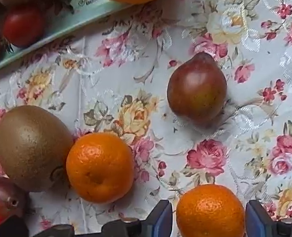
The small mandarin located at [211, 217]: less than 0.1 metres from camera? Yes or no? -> No
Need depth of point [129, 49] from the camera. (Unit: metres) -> 0.205 metres
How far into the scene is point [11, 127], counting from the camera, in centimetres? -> 17.8 centimetres
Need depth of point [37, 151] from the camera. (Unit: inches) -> 6.8 inches
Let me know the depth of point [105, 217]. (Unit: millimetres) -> 194 millimetres
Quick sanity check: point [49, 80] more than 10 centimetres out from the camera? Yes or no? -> Yes
